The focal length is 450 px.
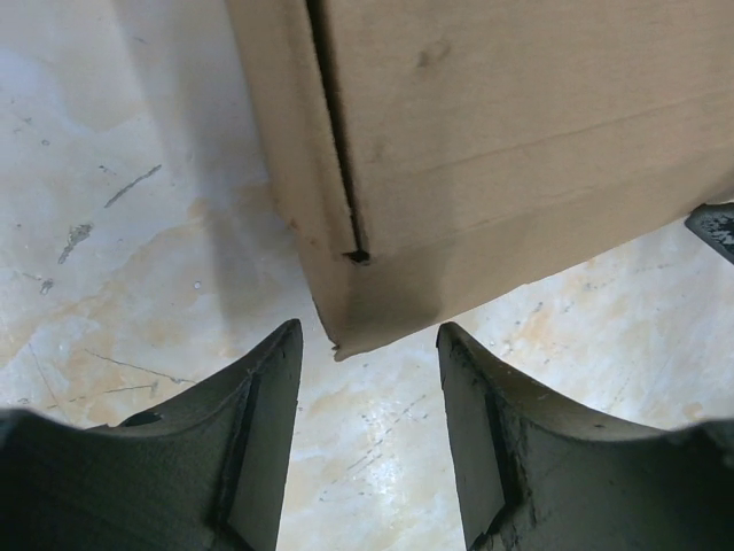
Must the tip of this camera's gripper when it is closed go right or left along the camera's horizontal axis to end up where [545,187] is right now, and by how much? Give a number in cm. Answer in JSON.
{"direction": "right", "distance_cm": 4.4}

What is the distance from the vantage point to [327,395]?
186mm

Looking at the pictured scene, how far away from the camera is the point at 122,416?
0.151 meters

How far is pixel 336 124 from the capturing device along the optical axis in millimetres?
86

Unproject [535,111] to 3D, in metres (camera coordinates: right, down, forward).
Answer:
(0.038, -0.039, 0.105)

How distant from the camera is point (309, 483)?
0.198 m

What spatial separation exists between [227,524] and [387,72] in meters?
0.086

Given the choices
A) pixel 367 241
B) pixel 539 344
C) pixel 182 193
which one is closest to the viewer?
pixel 367 241

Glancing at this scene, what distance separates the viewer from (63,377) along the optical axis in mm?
139

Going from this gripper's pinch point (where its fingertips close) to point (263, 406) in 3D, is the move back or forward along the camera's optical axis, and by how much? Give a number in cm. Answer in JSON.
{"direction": "back", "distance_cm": 5.2}

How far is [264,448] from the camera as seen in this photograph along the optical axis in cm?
9.8

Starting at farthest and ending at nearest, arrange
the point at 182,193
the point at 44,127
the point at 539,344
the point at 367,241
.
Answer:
the point at 539,344
the point at 182,193
the point at 44,127
the point at 367,241

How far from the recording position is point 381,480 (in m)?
0.217

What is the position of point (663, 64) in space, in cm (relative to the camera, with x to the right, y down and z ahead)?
(7.8, -5.7, 11.9)

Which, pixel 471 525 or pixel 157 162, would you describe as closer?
pixel 471 525

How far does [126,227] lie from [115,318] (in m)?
0.030

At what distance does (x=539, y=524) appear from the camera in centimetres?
6.6

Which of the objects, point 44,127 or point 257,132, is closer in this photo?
point 44,127

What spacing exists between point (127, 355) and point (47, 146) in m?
0.067

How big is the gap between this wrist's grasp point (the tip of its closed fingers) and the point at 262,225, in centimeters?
5.3

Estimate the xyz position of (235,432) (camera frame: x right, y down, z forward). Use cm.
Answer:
(-2.4, 2.8, 7.9)

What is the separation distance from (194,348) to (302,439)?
63 millimetres

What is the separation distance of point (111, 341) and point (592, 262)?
0.220 metres

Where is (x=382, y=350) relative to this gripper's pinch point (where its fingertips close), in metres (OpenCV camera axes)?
(0.003, 0.013, 0.042)

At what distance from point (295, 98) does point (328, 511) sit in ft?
0.620

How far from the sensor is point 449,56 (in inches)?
3.56

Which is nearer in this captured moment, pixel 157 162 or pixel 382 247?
pixel 382 247
